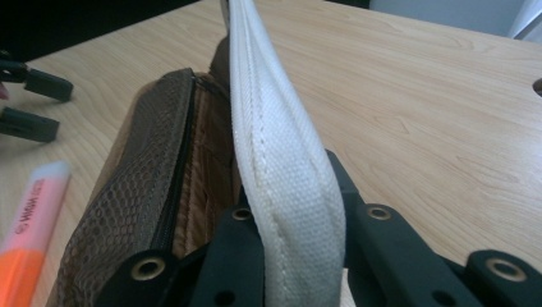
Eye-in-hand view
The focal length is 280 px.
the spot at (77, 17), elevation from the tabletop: 2cm.
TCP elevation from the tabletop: 7cm.
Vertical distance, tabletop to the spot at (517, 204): 0cm.
